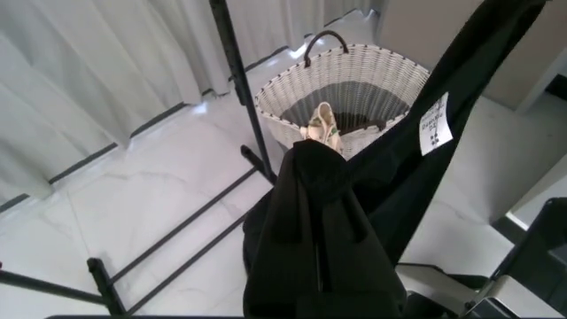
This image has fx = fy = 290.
The camera sees point 67,248 at a depth of 1123mm.
From the camera's viewpoint, the closer of point 488,302 and point 183,151 is point 488,302.
Point 520,175 appears at a camera distance of 1111mm.
Looking at point 198,117 and point 144,214, the one further back is point 198,117.
The estimated distance from point 520,175 to point 67,248 is 1801mm.
The distance from the camera to point 111,112 comes out to 1267mm.
